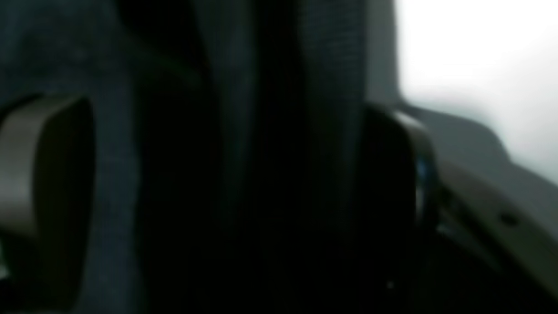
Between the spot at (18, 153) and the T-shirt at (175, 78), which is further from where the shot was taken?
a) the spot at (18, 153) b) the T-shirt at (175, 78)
b
